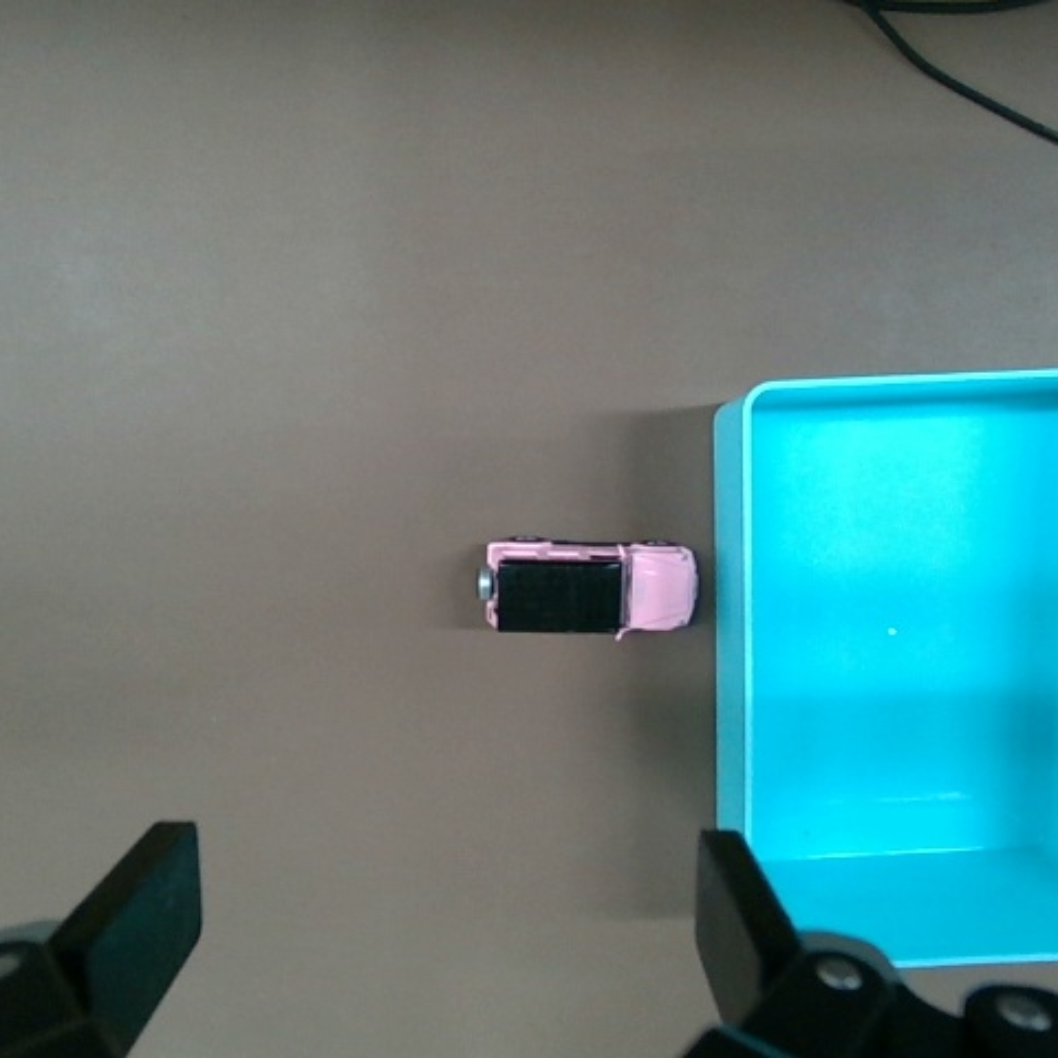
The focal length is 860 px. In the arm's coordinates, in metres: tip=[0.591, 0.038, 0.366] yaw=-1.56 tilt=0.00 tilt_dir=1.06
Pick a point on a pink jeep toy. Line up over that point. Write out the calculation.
Pink jeep toy: pixel (538, 585)
Spot straight below the gripper: (490, 571)
Gap right in the picture ≈ 0.028 m
Gap up in the picture ≈ -0.007 m
Picture right, in the arm's axes = (cos(yaw), sin(yaw)) = (cos(-1.56), sin(-1.56)) = (0.011, -1.000)
Picture up, in the arm's axes = (-sin(yaw), cos(yaw)) = (1.000, 0.011)
Move = gap right × picture right + gap up × picture up = 0.028 × (0.011, -1.000) + (-0.007) × (1.000, 0.011) = (-0.007, -0.028) m
Goal = tip + move = (0.591, 0.038) + (-0.007, -0.028) = (0.584, 0.010) m
Distance to move = √((-0.007)² + (-0.028)²) = 0.029 m
Lined up to begin with (within 0.02 m)? 0.029 ≥ 0.02, so no
